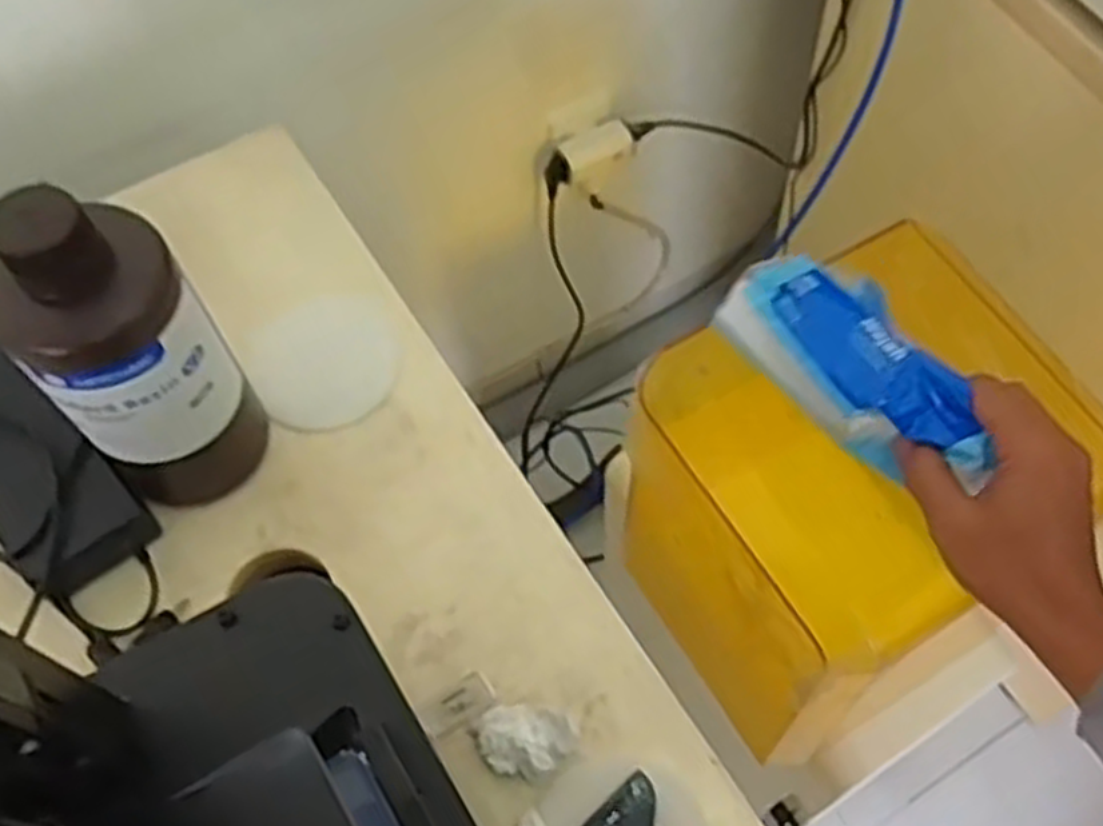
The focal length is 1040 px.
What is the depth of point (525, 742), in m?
0.532
